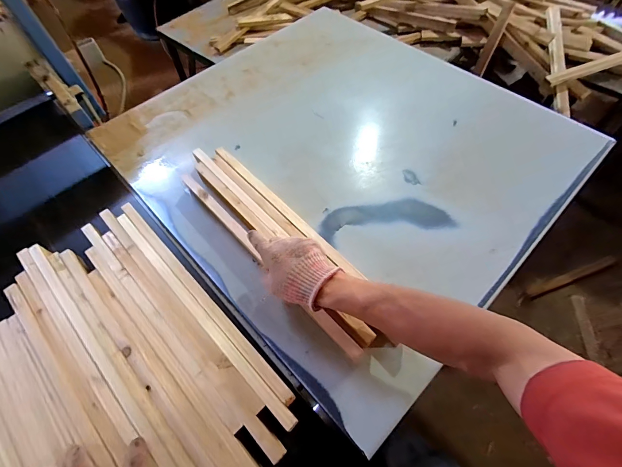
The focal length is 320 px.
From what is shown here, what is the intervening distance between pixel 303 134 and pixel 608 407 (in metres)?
0.666

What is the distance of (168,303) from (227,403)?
189mm

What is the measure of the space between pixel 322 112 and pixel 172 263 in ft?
1.647

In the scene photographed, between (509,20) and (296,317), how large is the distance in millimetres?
1424

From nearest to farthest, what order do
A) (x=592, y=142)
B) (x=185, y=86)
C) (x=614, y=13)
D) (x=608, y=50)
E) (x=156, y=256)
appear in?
(x=156, y=256), (x=592, y=142), (x=185, y=86), (x=608, y=50), (x=614, y=13)

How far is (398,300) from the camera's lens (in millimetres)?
398

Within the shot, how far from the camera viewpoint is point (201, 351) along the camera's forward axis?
48.5 cm

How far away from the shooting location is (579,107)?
1788mm

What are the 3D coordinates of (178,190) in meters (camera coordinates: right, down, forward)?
(-0.287, -0.094, 0.678)

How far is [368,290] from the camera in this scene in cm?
42.3

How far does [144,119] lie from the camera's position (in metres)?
0.788

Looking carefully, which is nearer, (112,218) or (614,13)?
(112,218)

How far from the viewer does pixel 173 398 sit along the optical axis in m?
0.454

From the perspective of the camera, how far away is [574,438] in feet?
0.766

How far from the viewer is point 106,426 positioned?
43.9cm

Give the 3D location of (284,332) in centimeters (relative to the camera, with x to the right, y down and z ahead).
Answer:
(-4.4, 16.4, 52.3)

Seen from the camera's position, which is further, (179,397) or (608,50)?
(608,50)

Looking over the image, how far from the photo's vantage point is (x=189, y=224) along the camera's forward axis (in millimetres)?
635

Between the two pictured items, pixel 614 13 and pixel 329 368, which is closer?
pixel 329 368

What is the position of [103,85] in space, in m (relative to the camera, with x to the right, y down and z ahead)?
(-0.634, -0.452, 0.950)

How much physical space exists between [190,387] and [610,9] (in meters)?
2.312

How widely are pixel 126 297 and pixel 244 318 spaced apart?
0.202 meters

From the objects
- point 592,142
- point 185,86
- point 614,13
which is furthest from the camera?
point 614,13
